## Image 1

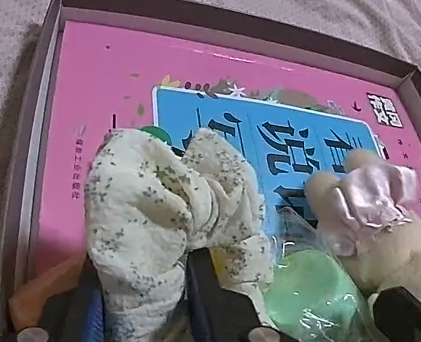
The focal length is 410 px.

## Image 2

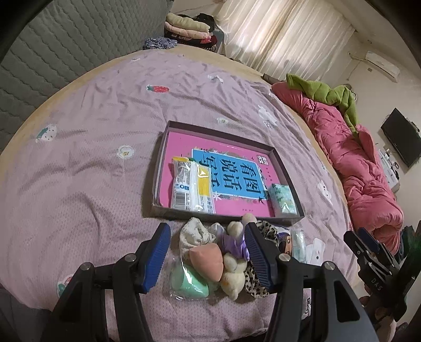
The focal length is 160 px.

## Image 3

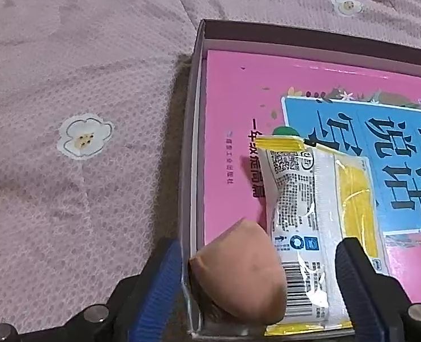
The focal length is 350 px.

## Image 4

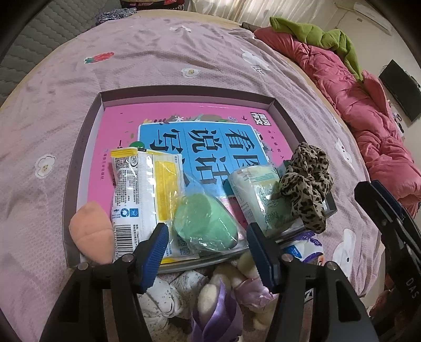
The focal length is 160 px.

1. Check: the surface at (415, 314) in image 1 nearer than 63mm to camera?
No.
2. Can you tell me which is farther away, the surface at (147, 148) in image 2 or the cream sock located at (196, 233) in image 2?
The more distant is the surface at (147, 148) in image 2.
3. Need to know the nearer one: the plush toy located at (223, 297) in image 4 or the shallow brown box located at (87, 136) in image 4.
It looks like the plush toy is nearer.
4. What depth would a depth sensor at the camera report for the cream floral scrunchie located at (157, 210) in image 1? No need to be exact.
About 102mm from the camera.
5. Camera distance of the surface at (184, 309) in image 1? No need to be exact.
Close to 107mm.
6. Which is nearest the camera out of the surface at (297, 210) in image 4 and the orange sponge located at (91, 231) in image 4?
Going with the orange sponge located at (91, 231) in image 4.
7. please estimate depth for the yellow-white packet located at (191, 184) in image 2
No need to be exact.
Roughly 276mm.
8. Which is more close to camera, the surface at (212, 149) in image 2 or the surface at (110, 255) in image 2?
I'd say the surface at (110, 255) in image 2.
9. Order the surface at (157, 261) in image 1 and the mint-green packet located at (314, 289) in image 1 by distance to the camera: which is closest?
The closer one is the surface at (157, 261) in image 1.
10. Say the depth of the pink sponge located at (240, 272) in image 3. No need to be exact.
It's roughly 143mm from the lens.
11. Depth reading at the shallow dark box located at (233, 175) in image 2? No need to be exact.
The shallow dark box located at (233, 175) in image 2 sits about 345mm away.
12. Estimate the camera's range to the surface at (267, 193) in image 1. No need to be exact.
The depth is 222mm.
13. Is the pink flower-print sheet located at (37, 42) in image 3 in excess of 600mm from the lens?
No.
